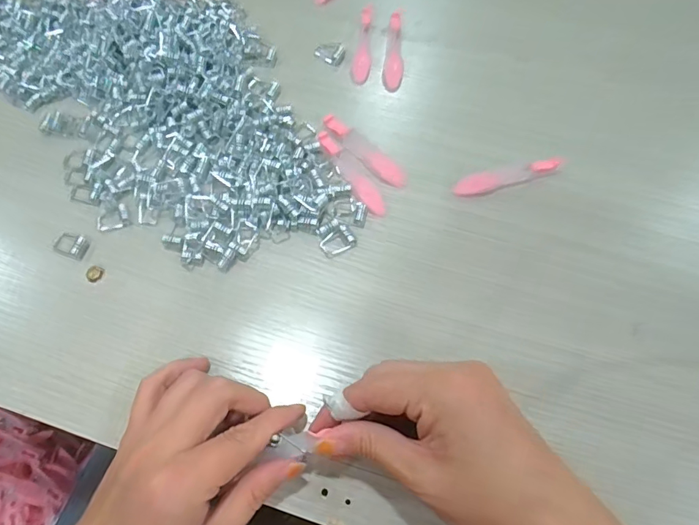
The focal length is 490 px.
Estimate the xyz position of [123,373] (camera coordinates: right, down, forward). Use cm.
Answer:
(-13.4, 6.6, 27.4)

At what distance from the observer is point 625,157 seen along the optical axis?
849mm

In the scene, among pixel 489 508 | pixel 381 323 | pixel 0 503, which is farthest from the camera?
pixel 0 503

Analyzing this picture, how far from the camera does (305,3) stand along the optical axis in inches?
17.04

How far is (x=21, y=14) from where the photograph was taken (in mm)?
396

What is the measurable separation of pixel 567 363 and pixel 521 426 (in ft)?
0.311

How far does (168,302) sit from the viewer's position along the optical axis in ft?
0.983

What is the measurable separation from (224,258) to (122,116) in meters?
0.147

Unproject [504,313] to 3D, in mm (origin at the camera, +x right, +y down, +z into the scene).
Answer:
(94, 33, 311)

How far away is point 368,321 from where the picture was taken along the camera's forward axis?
11.93 inches

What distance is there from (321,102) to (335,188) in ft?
0.286

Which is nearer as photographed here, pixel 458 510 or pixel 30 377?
pixel 458 510

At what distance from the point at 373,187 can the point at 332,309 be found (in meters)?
0.096

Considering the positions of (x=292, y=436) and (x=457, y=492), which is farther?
(x=292, y=436)

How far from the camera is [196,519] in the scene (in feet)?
0.668

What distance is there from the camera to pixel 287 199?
33.1cm

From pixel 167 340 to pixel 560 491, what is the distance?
22.0cm

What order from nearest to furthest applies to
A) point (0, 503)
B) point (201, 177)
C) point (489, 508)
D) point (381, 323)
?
point (489, 508) → point (381, 323) → point (201, 177) → point (0, 503)

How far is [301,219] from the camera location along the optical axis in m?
0.327

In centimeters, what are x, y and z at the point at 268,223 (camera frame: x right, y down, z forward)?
(-5.5, -2.6, 32.6)

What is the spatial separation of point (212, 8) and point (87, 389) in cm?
31.8

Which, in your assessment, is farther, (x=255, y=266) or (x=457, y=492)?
(x=255, y=266)

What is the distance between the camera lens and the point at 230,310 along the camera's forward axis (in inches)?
11.96
